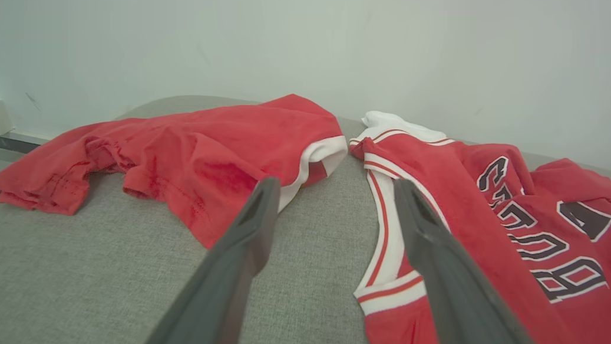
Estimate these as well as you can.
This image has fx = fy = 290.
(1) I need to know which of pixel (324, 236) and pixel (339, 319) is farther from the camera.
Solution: Pixel (324, 236).
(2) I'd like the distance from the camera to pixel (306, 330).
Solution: Approx. 177mm.
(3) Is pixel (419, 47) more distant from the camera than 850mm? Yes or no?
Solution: No.
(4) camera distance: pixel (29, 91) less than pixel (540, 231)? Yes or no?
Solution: No.
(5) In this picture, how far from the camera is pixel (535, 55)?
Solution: Approx. 489mm.
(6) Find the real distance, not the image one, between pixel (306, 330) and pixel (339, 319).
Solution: Approx. 22mm.
